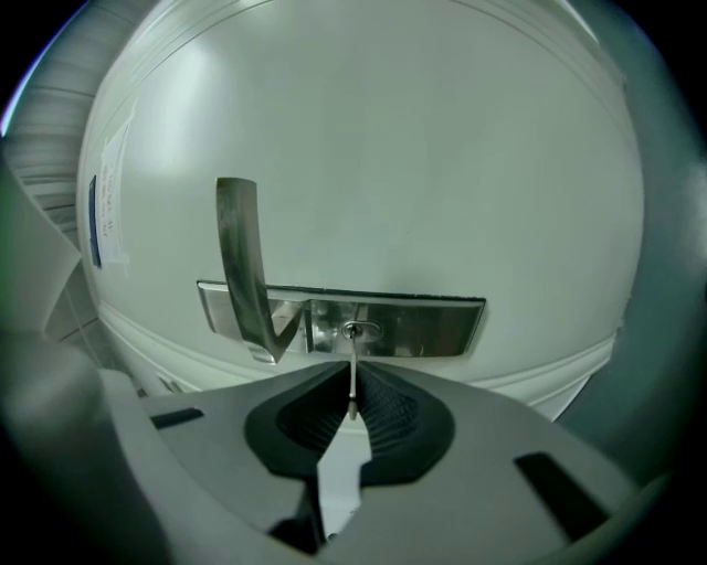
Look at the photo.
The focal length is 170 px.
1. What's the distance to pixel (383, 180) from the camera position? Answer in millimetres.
117 millimetres.
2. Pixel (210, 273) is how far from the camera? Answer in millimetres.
152 millimetres.
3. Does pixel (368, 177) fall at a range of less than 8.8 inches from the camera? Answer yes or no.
Yes.
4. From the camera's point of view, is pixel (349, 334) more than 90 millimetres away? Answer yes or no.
Yes.
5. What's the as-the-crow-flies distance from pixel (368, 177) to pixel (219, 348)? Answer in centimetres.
28.1 centimetres.
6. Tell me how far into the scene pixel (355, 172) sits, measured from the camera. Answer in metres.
0.117 metres.
